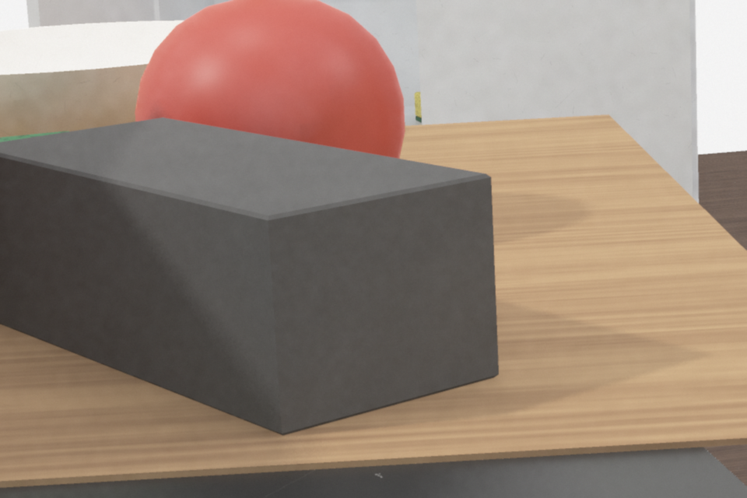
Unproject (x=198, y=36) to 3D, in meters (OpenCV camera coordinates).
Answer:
(-0.050, -0.061, 0.546)

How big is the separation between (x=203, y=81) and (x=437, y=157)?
7.51 inches

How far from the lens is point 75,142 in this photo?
0.490m

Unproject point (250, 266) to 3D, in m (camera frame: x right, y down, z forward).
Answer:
(-0.025, 0.004, 0.392)

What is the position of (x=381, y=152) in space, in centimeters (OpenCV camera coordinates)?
(0.2, -2.8, 55.2)

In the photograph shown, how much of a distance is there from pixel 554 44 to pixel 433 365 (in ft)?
6.318

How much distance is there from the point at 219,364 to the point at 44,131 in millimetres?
289

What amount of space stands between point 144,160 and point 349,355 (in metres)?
0.088

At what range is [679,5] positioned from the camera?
2.279 metres

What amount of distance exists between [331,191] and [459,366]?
0.162ft

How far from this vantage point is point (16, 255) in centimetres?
48.1

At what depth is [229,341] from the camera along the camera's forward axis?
40.4cm

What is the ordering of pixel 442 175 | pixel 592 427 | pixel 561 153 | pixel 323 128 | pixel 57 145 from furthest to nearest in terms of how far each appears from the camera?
pixel 561 153 → pixel 323 128 → pixel 57 145 → pixel 442 175 → pixel 592 427

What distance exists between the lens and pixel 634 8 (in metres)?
2.287

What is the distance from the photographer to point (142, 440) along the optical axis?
15.60 inches

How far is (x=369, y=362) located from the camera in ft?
1.325

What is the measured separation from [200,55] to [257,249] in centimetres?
16.4

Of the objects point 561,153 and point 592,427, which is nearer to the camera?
point 592,427

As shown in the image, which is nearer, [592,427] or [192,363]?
[592,427]

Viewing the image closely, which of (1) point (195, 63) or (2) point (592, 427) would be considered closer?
(2) point (592, 427)

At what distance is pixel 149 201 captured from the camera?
421mm

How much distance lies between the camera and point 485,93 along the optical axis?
2.334 meters

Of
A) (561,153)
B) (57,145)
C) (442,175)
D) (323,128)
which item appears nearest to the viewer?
(442,175)
